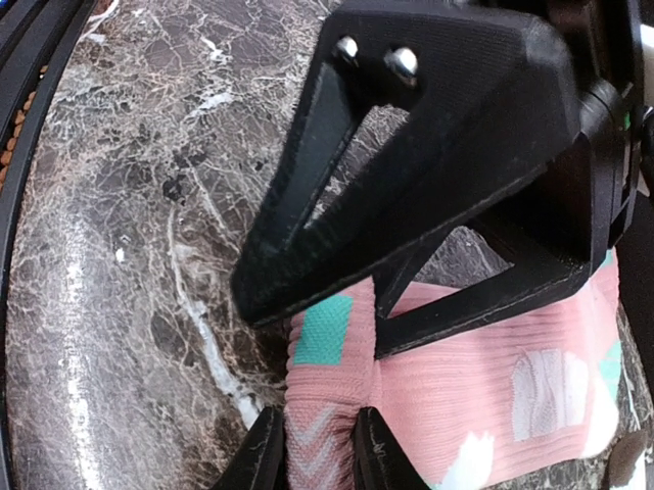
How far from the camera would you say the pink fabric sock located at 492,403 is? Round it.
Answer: Roughly 12 centimetres
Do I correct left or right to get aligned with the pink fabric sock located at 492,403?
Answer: Right
